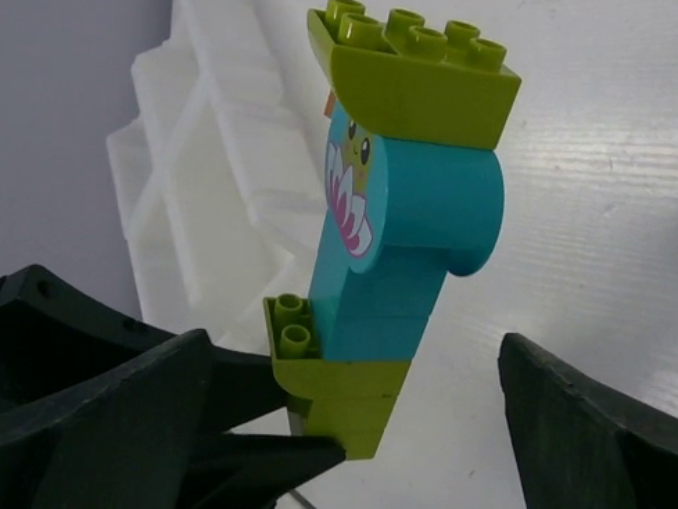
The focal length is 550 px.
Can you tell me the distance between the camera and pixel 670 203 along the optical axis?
0.768 ft

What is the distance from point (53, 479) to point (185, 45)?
59.2 centimetres

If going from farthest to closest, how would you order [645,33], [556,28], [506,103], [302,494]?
[302,494], [556,28], [645,33], [506,103]

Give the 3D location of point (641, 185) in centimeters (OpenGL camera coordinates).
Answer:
(14.1, 3.2, -24.5)

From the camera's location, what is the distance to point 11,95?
66.7 centimetres

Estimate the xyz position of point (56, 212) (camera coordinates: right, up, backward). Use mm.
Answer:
(-360, 53, -716)

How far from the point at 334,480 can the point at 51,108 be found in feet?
1.86

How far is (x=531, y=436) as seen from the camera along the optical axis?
0.379ft

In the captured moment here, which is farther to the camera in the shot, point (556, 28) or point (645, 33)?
point (556, 28)

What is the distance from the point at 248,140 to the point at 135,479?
0.34 m

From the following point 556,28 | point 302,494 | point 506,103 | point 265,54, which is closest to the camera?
point 506,103

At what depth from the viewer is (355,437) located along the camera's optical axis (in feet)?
0.64

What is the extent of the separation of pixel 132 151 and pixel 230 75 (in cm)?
25.3

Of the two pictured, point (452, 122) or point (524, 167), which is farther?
point (524, 167)

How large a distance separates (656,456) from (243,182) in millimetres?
353

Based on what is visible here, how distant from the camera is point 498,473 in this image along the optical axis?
0.31 meters

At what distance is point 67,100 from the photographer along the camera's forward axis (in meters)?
0.70

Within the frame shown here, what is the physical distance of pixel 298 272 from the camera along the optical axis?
0.40m

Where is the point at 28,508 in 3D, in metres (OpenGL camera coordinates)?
(-0.042, -0.035, -0.075)

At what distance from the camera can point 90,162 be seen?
730 millimetres

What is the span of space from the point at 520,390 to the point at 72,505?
94mm

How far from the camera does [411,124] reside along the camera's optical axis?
126 mm

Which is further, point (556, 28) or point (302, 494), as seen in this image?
point (302, 494)
